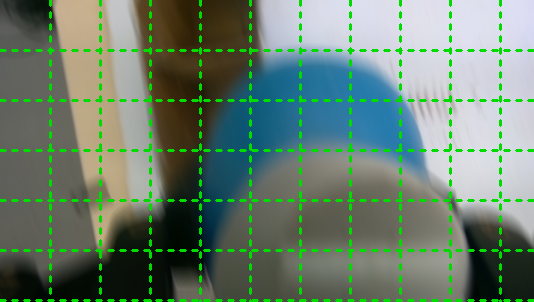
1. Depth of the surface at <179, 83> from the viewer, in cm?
29.8
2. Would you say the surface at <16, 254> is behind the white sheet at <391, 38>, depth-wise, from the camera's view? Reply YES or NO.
YES
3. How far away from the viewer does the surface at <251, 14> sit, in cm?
37.5
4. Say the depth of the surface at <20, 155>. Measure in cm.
108.7
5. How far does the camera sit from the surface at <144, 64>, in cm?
23.2
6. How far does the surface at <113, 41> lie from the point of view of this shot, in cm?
40.0
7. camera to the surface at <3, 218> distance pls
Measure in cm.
111.7
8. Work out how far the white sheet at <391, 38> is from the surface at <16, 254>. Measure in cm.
154.7
